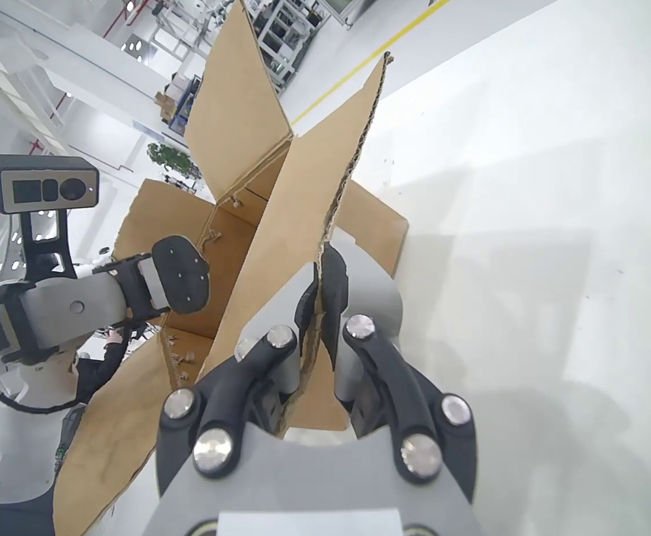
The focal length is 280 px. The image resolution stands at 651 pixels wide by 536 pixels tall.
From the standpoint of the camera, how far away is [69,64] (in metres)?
5.00

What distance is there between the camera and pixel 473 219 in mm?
251

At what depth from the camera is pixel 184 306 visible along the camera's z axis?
197 millimetres

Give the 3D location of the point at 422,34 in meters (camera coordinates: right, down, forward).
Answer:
(0.632, -1.531, 1.716)

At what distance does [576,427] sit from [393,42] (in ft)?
8.65

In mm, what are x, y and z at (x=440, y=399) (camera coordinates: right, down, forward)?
(29, 34, 70)

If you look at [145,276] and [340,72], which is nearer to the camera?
[145,276]

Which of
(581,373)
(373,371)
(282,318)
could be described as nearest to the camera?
(373,371)

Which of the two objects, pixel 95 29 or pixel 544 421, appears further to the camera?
pixel 95 29

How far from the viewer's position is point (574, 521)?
0.13 metres

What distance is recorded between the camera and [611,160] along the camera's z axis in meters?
0.17

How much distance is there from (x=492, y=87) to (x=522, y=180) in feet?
0.45

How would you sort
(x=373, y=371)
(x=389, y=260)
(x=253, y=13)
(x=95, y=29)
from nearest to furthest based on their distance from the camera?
1. (x=373, y=371)
2. (x=389, y=260)
3. (x=253, y=13)
4. (x=95, y=29)

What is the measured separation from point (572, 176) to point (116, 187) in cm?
882.5

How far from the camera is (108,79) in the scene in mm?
5486

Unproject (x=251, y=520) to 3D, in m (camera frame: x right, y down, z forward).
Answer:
(-0.013, 0.045, 0.047)

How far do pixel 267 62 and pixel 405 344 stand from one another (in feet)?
19.10

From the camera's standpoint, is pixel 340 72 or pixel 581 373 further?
pixel 340 72

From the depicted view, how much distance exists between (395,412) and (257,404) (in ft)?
0.12

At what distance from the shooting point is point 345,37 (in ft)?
10.07

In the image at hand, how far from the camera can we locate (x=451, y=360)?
219 millimetres

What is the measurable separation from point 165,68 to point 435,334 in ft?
27.13

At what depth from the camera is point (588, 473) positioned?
0.13m
